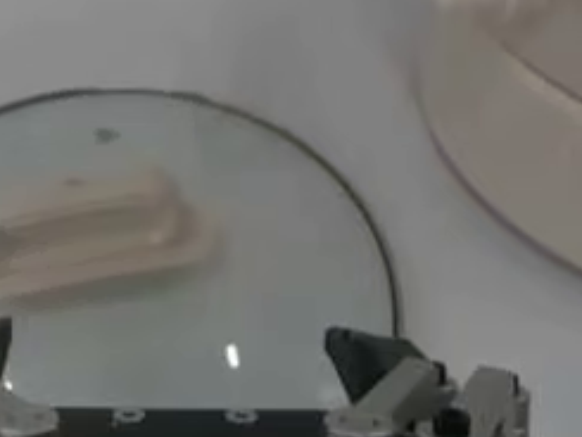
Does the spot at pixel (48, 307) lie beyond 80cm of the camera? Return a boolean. false
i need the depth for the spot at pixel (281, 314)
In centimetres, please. 36
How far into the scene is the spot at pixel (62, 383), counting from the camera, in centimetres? 32
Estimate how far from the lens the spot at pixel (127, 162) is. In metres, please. 0.40
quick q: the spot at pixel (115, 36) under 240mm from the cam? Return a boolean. false
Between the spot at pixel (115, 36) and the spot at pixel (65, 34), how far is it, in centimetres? 3
